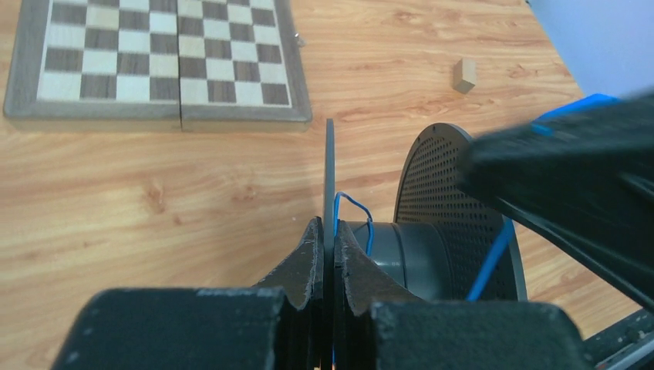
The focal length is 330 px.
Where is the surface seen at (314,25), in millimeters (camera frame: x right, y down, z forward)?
(-28, -242, 492)

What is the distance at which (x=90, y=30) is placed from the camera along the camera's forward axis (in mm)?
345

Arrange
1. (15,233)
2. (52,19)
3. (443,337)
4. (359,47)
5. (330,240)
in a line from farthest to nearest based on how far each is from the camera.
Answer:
(359,47) > (52,19) > (15,233) > (330,240) > (443,337)

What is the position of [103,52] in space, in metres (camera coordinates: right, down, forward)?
(-0.237, -0.141, 0.341)

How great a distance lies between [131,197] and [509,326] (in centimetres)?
35.5

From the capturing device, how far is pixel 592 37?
705mm

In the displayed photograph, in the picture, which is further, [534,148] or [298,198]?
[298,198]

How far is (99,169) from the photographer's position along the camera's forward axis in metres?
0.319

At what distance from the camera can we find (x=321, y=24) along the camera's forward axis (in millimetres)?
498

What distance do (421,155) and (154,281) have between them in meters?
0.255

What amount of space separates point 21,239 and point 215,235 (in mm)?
155

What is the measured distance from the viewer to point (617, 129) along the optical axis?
7.4 cm

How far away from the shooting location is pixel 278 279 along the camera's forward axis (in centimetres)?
8.3

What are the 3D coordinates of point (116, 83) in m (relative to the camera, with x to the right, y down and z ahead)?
(-0.217, -0.105, 0.332)

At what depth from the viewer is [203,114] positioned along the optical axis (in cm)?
34.9

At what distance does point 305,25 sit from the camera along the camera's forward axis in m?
0.485

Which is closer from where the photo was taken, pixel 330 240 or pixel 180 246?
pixel 330 240

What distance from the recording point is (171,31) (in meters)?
0.377

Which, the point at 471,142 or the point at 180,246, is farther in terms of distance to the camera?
the point at 180,246

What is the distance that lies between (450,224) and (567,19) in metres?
0.846

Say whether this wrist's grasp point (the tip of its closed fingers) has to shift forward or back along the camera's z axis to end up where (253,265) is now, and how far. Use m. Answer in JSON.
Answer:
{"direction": "forward", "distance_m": 0.181}

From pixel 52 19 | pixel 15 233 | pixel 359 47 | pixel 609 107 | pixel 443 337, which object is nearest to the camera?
pixel 443 337

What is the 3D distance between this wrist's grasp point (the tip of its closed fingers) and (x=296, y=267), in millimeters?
59

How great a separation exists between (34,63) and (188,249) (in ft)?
0.754

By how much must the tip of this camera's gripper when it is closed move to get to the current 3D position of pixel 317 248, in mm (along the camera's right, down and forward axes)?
(-4, 2, -43)

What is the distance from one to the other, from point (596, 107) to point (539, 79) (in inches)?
26.24

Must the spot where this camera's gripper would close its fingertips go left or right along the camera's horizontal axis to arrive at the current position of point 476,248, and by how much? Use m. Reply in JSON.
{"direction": "right", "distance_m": 0.061}
